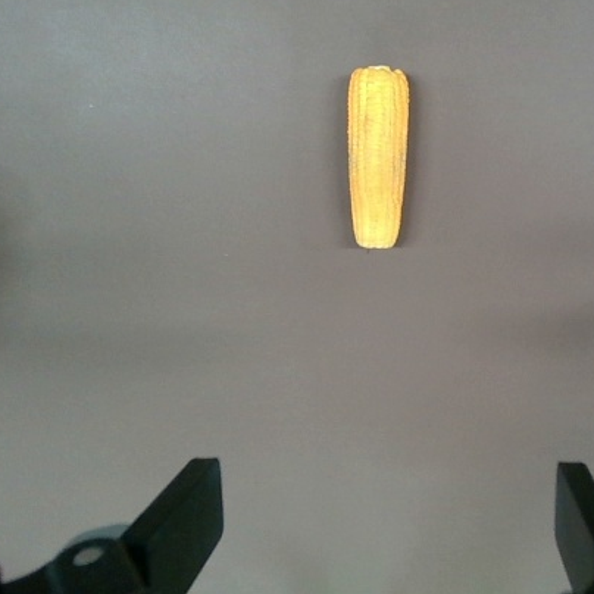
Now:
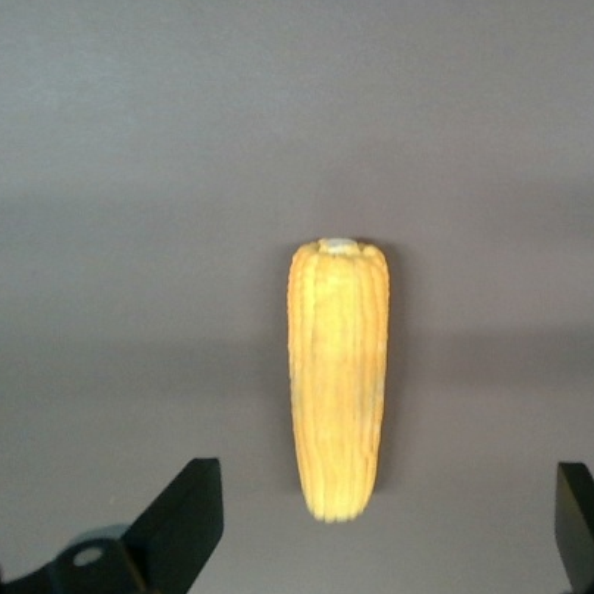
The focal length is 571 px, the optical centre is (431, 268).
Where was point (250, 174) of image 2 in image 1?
[322, 29]
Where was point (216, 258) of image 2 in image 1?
[300, 84]
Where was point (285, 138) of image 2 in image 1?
[344, 6]
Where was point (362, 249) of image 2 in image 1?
[394, 69]
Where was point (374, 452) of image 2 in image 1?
[400, 203]
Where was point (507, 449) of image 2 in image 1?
[484, 214]
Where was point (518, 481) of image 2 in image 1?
[491, 238]
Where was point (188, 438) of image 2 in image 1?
[278, 209]
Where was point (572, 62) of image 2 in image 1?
out of view
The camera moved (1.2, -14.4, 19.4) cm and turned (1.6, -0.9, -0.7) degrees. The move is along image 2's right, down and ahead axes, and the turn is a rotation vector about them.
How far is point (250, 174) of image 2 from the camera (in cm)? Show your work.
In image 1: (322, 29)
Lens distortion: small
Corrected for the turn = (322, 29) rotated by (-1.6, 0.9, 0.7) degrees = (335, 47)
Parallax in y = 47 − 174 = -127 px
Pixels from centre = 47 − 268 = -221 px
Depth = (focal length × move down − pixels from centre × move ahead) ÷ parallax = (571 × (-14.4) − (-221) × 19.4) ÷ (-127) = (-8222.4 − (-4287.4)) ÷ (-127) = -3935 ÷ (-127) = 31.0 cm
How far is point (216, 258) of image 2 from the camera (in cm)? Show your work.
In image 1: (300, 84)
Lens distortion: small
Corrected for the turn = (300, 84) rotated by (-1.6, 0.9, 0.7) degrees = (313, 101)
Parallax in y = 101 − 258 = -157 px
Pixels from centre = 101 − 268 = -167 px
Depth = (focal length × move down − pixels from centre × move ahead) ÷ parallax = (571 × (-14.4) − (-167) × 19.4) ÷ (-157) = (-8222.4 − (-3239.8)) ÷ (-157) = -4982.6 ÷ (-157) = 31.7 cm
